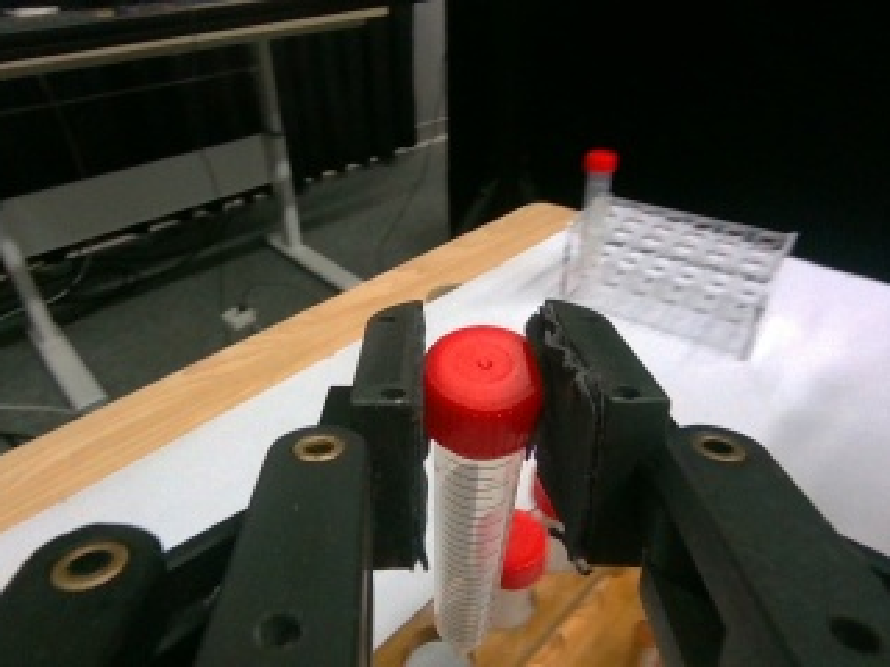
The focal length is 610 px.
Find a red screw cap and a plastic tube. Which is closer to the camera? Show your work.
Red screw cap: at (527, 554), depth ≈ 16.8 cm
Plastic tube: at (479, 365), depth ≈ 9.3 cm
Comparison: 9.3 < 16.8
Closer to the camera: plastic tube
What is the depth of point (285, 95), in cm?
224.0
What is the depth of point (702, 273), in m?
0.441
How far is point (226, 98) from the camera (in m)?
2.032
